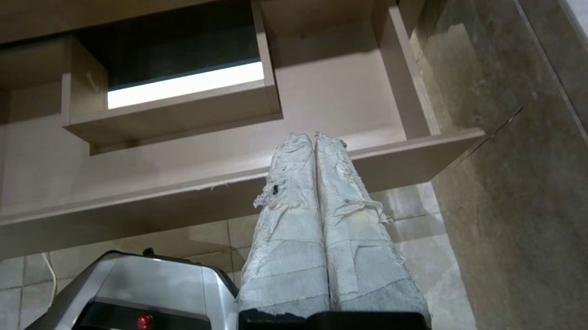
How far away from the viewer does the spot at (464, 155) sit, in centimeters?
74.3
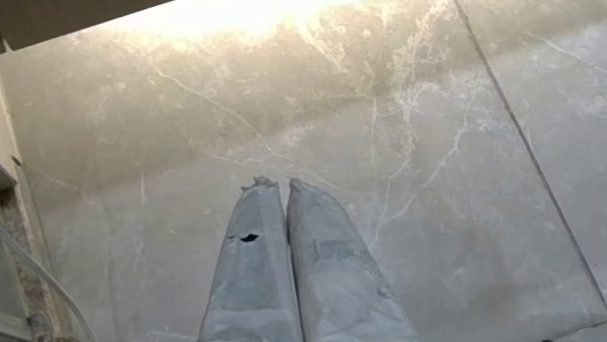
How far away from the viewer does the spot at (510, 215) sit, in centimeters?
77.8
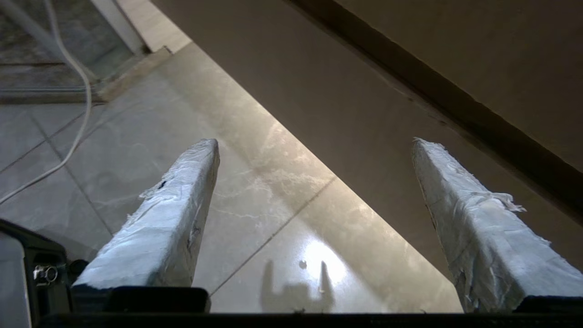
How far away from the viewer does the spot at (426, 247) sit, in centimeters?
36.8
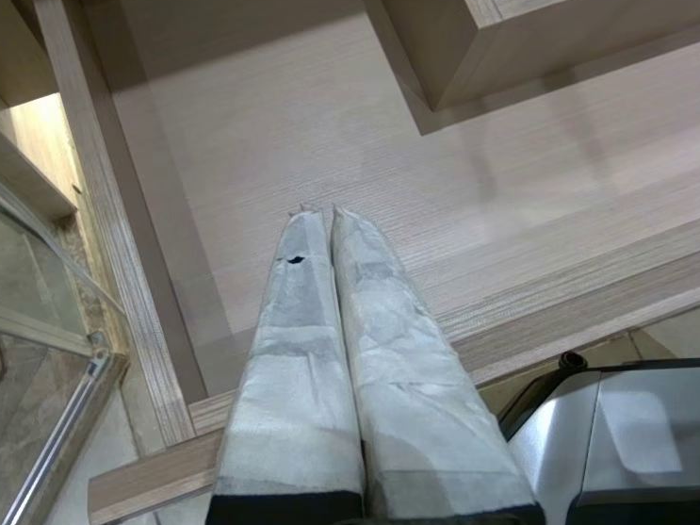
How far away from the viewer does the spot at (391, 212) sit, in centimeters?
49.5
